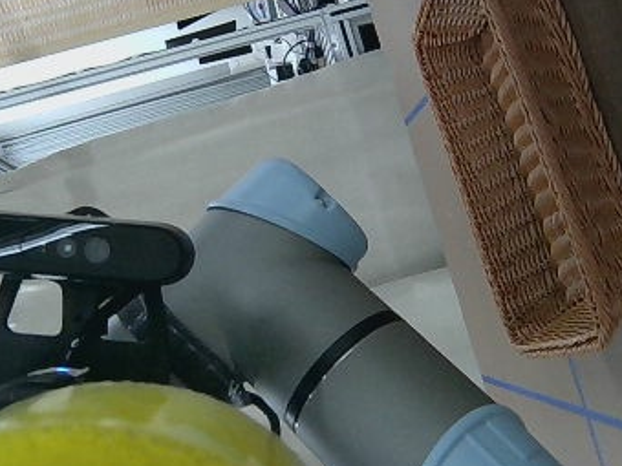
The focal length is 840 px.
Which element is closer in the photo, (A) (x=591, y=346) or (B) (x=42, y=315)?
(B) (x=42, y=315)

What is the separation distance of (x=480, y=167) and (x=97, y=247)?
1.939 feet

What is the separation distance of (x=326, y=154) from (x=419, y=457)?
4.709 feet

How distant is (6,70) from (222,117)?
483mm

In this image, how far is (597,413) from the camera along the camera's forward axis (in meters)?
0.816

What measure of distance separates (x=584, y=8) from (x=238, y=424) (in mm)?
551

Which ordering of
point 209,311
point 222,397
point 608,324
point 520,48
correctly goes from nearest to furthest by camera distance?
point 222,397, point 209,311, point 608,324, point 520,48

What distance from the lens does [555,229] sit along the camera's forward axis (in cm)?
77.0

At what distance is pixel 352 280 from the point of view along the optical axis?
0.421 m

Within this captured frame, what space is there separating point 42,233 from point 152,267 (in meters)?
0.042

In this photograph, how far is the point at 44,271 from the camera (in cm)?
30.2

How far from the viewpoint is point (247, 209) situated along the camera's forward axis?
1.403ft

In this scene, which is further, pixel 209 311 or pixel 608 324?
pixel 608 324

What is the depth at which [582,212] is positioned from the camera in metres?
0.603

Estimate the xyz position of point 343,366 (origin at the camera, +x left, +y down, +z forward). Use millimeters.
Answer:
(-15, 61, 390)

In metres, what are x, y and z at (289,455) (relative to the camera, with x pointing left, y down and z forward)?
(0.004, 0.047, 0.177)

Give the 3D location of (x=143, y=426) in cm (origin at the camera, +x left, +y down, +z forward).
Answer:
(2.9, 3.4, 14.8)

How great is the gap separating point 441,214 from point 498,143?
1.181ft

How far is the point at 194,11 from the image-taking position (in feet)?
5.807

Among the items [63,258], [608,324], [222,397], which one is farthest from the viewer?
[608,324]

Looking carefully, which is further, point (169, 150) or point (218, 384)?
point (169, 150)

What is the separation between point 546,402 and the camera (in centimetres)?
94.6

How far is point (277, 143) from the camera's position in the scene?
178.2cm
